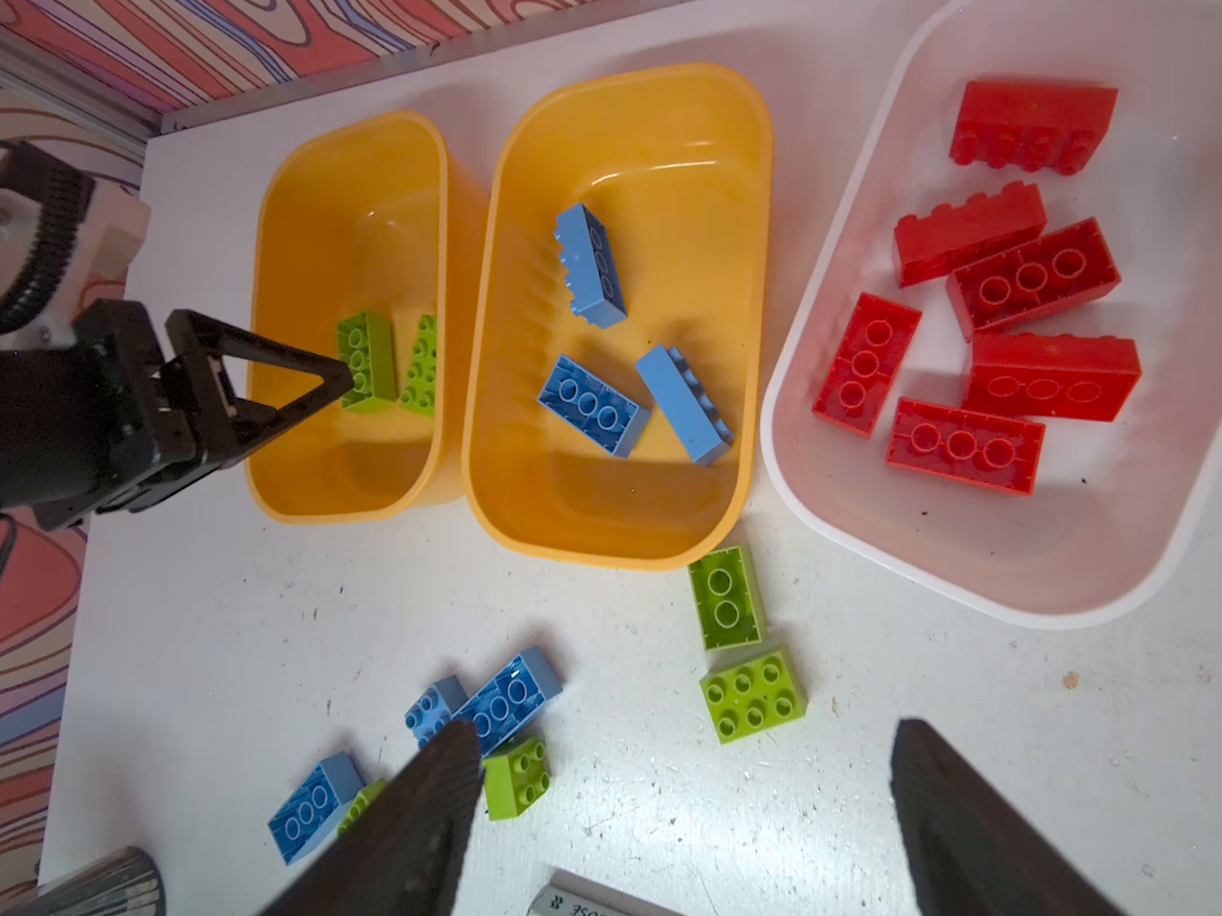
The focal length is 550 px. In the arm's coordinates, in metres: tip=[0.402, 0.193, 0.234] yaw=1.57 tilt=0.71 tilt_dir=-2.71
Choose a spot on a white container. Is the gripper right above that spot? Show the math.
White container: pixel (1139, 459)
Going straight down, the gripper lands at: (808, 602)
Gap right in the picture ≈ 0.151 m
Gap up in the picture ≈ 0.065 m
Picture right, in the arm's axes = (cos(yaw), sin(yaw)) = (cos(1.57), sin(1.57)) = (0.001, 1.000)
Picture up, in the arm's axes = (-sin(yaw), cos(yaw)) = (-1.000, 0.001)
Move = gap right × picture right + gap up × picture up = 0.151 × (0.001, 1.000) + 0.065 × (-1.000, 0.001) = (-0.065, 0.151) m
New position = tip + move = (0.402, 0.193) + (-0.065, 0.151) = (0.337, 0.344) m
Length of the move = √((-0.065)² + 0.151²) = 0.164 m
Lined up (within 0.02 m)? 0.164 ≥ 0.02, so no
